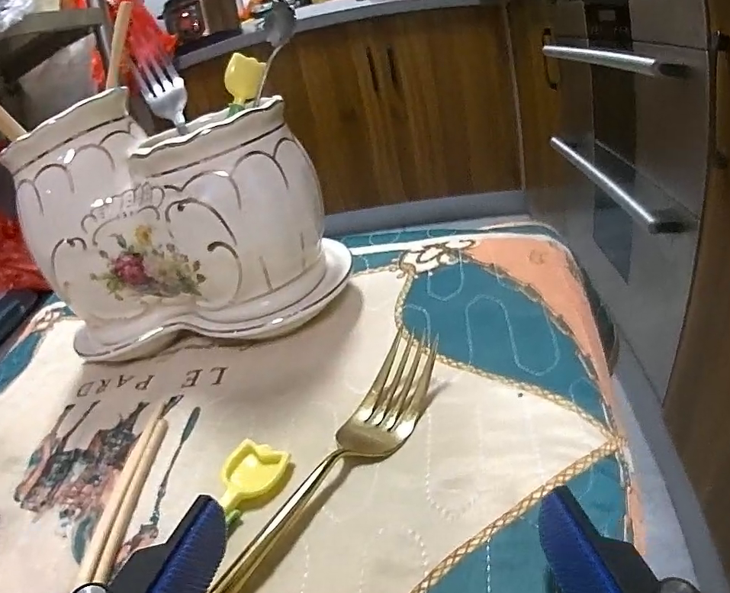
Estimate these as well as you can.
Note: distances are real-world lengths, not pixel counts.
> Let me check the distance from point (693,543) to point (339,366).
Approximately 612 mm.
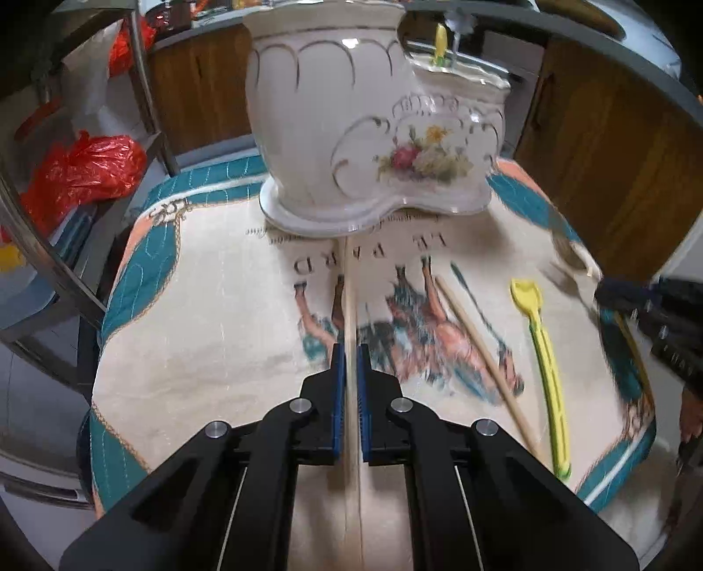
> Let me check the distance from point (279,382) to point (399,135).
Approximately 144 mm.
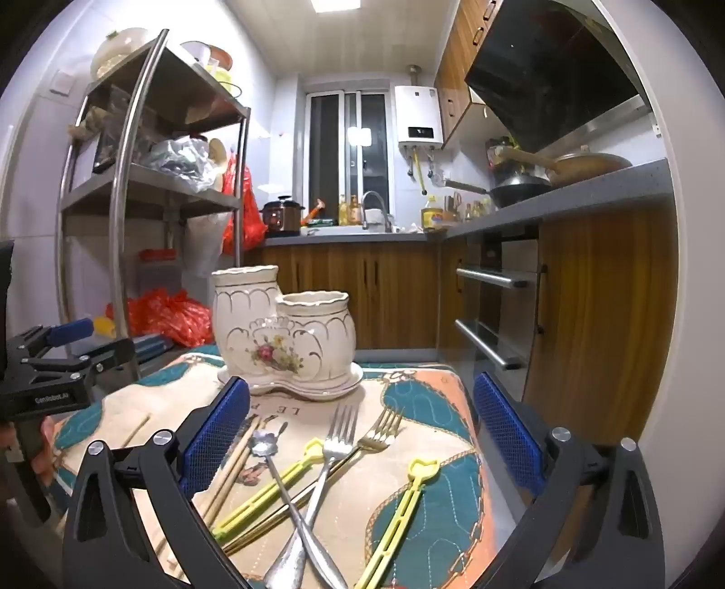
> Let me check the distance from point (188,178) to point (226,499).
Approximately 707 mm.
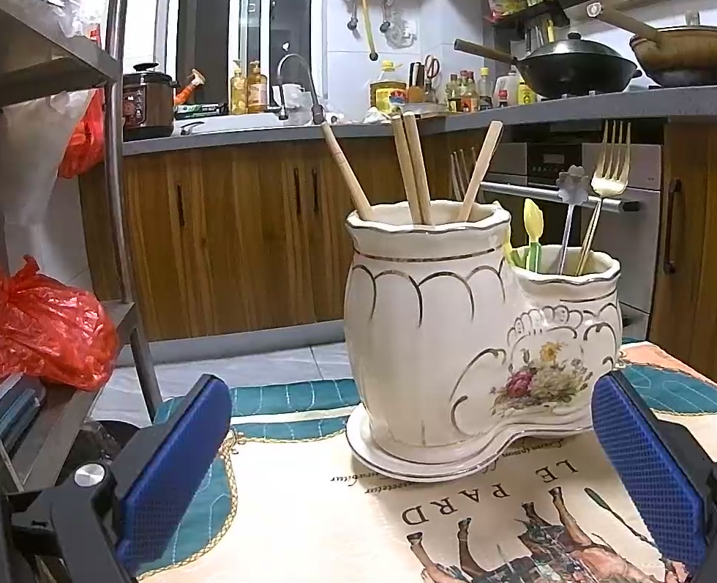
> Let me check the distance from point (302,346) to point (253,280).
Approximately 310 mm.
